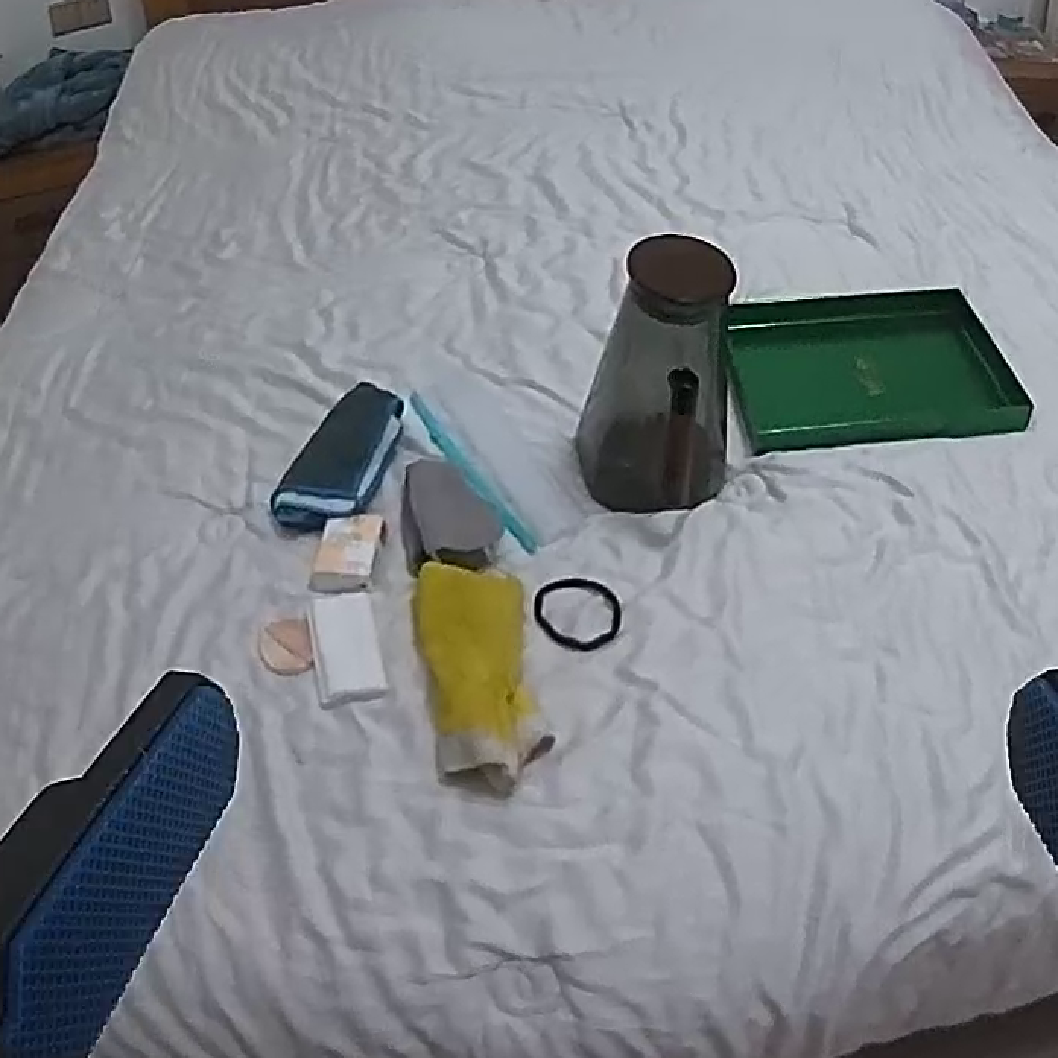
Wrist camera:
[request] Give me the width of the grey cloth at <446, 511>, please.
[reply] My estimate is 8.4 cm.
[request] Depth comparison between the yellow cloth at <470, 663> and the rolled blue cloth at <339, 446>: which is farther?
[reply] The rolled blue cloth is more distant.
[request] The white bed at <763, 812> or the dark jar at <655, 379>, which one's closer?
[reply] That would be the white bed.
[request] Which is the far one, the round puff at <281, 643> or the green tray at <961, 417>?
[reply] I'd go with the green tray.
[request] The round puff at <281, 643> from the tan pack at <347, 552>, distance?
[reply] ~10.0 cm
